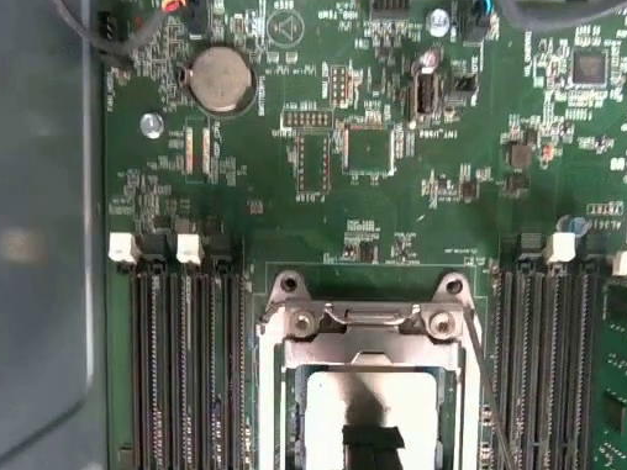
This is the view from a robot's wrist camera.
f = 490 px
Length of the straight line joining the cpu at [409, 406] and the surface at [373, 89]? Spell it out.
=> eleven centimetres
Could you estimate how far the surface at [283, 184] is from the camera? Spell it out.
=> seventeen centimetres
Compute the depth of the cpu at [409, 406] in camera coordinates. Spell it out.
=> sixteen centimetres
